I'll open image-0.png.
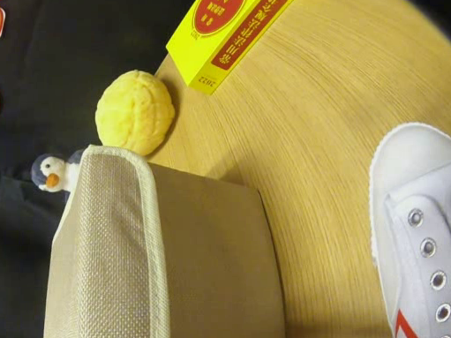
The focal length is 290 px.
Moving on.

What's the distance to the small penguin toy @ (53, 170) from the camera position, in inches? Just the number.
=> 22.8
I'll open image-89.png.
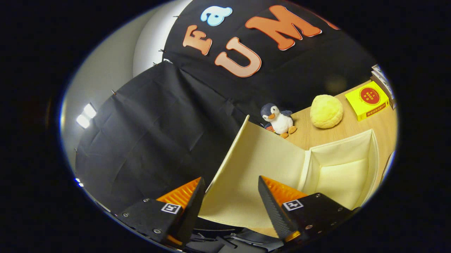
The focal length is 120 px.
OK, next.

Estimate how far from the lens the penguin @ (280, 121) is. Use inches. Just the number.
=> 22.4
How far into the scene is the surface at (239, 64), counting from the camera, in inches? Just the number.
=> 26.9
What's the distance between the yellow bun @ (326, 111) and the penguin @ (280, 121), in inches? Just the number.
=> 10.5
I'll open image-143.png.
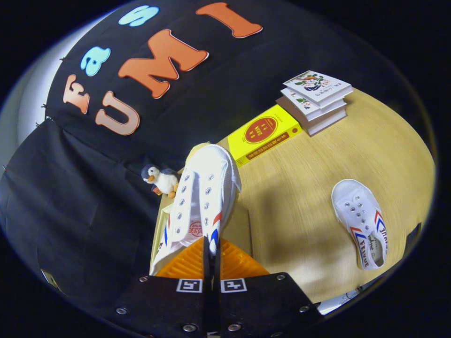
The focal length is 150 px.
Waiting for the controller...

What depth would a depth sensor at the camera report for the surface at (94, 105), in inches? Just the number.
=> 24.1
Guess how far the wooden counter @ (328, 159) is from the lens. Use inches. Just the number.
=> 13.0
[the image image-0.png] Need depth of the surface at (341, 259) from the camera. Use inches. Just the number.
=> 7.7
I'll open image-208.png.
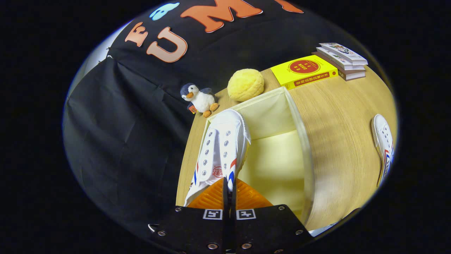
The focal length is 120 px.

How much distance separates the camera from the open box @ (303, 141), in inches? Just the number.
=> 4.4
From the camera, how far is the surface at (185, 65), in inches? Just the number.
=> 25.9
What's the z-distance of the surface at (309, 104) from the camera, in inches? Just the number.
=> 11.3
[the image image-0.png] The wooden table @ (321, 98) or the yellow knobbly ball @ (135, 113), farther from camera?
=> yellow knobbly ball
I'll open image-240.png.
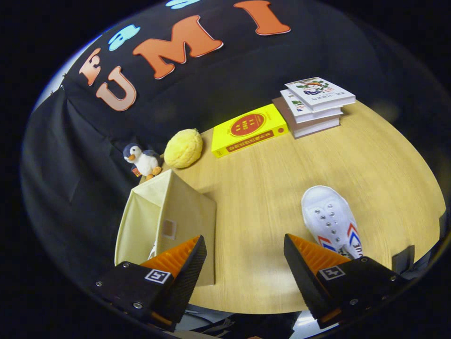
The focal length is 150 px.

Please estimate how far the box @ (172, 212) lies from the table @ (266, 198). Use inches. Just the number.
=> 8.1
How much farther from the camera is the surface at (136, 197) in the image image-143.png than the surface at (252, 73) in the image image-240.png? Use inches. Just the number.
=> 18.8
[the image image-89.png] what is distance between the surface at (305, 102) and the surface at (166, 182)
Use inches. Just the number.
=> 46.0
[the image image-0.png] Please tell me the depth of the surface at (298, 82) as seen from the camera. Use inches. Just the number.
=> 11.1
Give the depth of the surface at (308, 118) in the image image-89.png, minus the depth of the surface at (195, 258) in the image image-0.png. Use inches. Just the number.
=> 14.1
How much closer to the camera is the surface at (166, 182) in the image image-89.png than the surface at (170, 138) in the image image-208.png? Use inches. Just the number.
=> 10.6
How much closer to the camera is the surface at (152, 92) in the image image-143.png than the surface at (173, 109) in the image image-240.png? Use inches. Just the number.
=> 5.1
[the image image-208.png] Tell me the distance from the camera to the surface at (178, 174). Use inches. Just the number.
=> 33.2
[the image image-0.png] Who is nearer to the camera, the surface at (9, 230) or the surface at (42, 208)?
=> surface at (9, 230)
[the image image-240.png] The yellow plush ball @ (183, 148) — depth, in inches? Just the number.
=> 21.2
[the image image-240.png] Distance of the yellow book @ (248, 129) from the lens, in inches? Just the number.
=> 19.6
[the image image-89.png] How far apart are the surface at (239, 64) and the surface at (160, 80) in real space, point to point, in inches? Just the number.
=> 27.5
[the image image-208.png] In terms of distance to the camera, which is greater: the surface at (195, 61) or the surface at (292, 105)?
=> surface at (195, 61)
